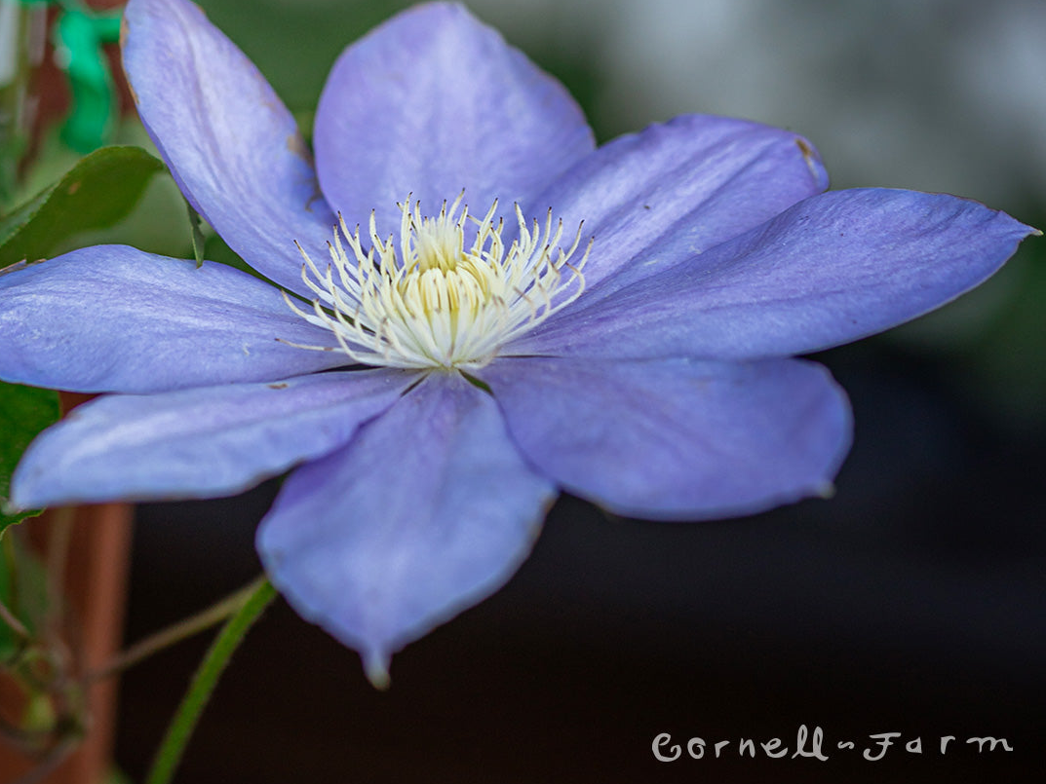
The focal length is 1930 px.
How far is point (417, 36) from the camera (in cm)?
29.6
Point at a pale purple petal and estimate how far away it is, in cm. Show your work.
Position in the image: (796, 282)
Endpoints: (516, 353), (1026, 226)
Span in the image = sqrt((1026 - 516)^2 + (353 - 226)^2) = 526 px
Real span: about 6.5 cm
Depth = focal length * real span / span in the image = 1930 * 6.5 / 526 = 23.8 cm
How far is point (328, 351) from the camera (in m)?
0.26
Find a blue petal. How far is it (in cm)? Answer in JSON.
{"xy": [117, 323], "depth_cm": 24.2}
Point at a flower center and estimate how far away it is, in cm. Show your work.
Position in the image: (440, 286)
Endpoints: (292, 307), (585, 260)
Span in the image = sqrt((585 - 292)^2 + (307 - 260)^2) = 297 px
Real span: about 4.1 cm
Depth = focal length * real span / span in the image = 1930 * 4.1 / 297 = 26.6 cm
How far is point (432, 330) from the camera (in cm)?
26.2
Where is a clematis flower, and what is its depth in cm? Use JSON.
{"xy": [450, 316], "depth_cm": 26.3}
